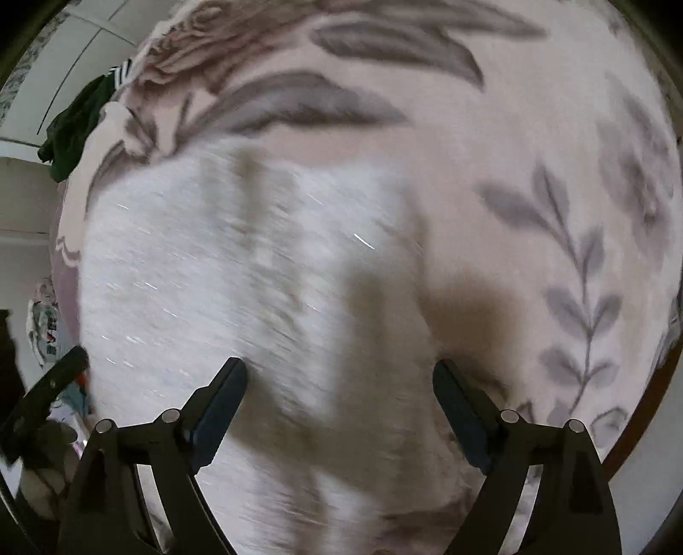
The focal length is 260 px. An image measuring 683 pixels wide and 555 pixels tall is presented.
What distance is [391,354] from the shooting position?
123 mm

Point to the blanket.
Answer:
(533, 141)

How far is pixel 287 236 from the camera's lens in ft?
0.444

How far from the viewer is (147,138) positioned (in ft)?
0.570

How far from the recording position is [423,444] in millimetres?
118

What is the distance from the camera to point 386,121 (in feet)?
0.403

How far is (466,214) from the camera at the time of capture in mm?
113

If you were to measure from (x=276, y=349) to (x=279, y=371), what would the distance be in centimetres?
1.2

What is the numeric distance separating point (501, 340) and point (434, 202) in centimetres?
7.5

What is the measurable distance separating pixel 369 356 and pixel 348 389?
0.065ft

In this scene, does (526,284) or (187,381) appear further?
(187,381)

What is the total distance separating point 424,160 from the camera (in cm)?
11.8

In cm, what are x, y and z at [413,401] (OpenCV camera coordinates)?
(3.8, 5.3, 12.1)

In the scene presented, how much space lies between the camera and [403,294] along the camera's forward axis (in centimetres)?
12.1

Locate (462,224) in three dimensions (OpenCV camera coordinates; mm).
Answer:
(60, -33, 113)

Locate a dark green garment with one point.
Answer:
[77, 127]

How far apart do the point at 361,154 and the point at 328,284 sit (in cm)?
7.2
